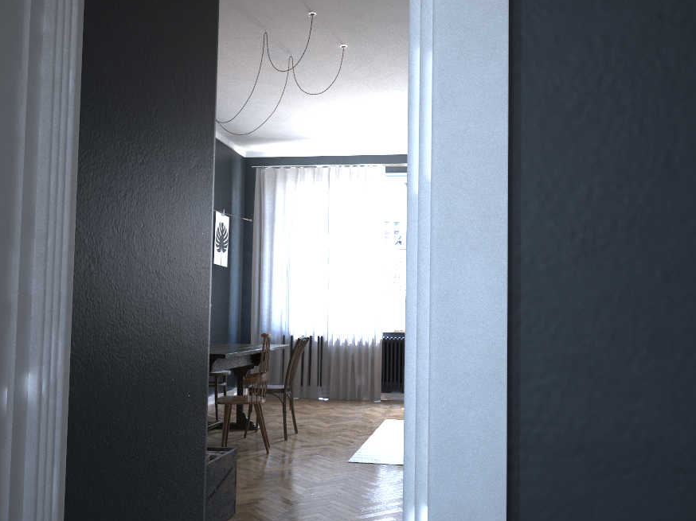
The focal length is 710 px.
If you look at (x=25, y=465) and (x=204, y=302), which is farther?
(x=204, y=302)

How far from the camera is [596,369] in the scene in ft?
2.23

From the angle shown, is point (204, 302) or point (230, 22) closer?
point (204, 302)

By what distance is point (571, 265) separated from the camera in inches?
27.3

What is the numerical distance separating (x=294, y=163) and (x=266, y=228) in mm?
888

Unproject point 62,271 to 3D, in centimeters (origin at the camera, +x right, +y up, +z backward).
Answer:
(-73, -3, -183)

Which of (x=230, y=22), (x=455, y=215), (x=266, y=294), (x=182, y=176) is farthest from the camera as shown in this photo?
(x=266, y=294)

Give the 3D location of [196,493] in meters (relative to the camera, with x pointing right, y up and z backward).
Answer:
(-0.61, -0.93, -2.82)

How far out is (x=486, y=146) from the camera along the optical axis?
686 mm

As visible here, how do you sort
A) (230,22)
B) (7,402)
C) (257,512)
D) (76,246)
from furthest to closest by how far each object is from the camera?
(230,22) → (257,512) → (76,246) → (7,402)

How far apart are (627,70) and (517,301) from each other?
25cm

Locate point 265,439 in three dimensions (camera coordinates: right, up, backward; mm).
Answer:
(-586, -1276, -5018)

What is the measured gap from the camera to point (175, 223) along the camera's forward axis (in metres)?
2.63

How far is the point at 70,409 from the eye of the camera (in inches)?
77.1

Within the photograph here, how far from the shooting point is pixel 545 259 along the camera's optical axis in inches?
27.4

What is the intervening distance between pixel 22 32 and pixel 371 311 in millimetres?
6633

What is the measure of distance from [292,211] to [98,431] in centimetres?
653

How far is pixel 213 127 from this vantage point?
3.01 m

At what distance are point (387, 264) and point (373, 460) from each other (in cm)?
410

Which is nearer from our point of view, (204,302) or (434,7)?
(434,7)

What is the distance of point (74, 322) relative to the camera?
1981mm

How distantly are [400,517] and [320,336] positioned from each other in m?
4.99

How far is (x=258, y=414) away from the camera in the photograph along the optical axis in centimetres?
503
